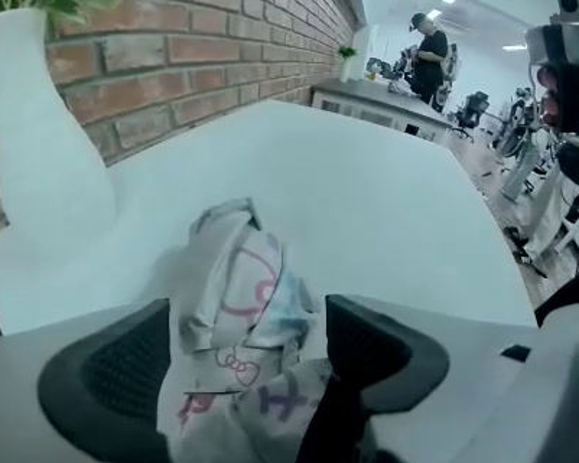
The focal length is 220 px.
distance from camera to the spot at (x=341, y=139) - 17.4 inches
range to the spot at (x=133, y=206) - 8.0 inches
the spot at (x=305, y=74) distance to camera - 35.4 inches
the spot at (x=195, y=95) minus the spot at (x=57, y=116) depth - 10.0 inches
